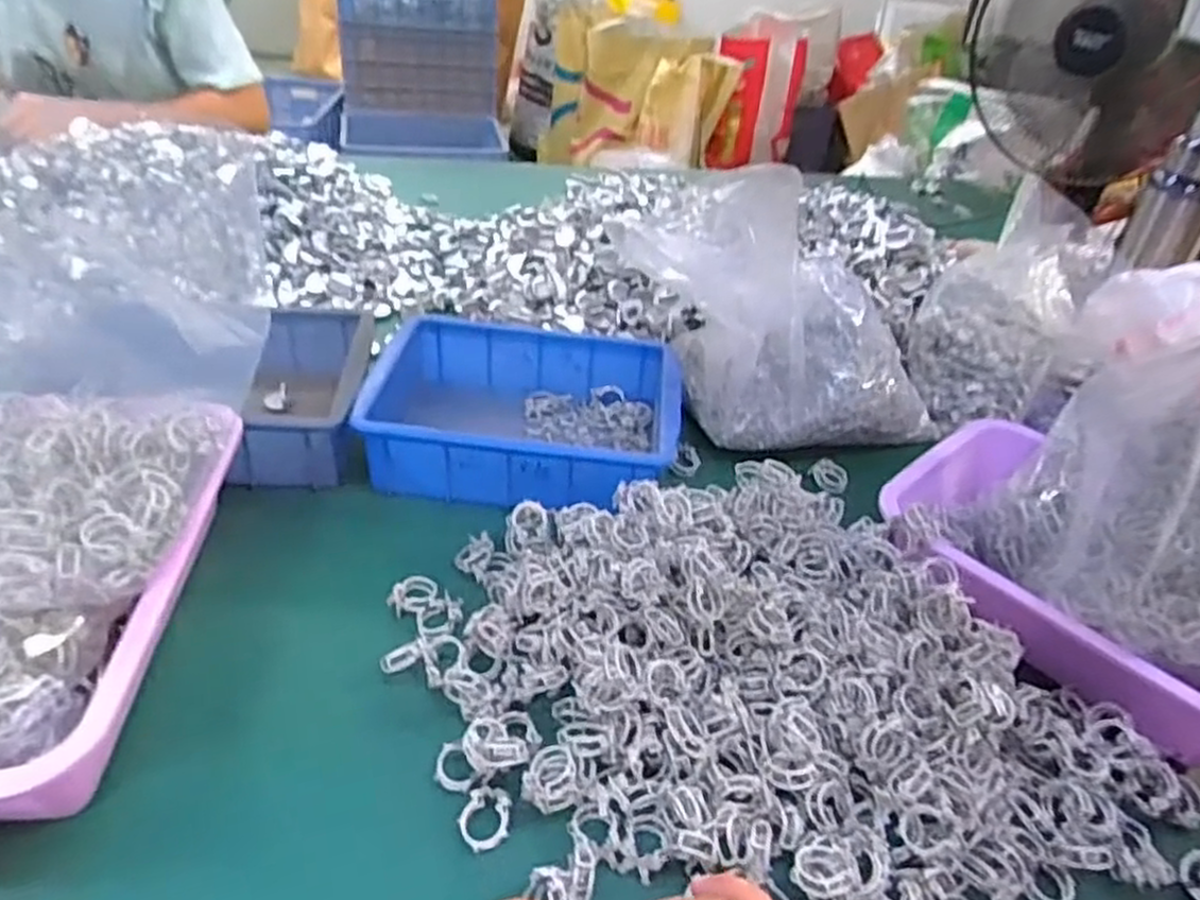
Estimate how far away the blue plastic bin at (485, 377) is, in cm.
67.6
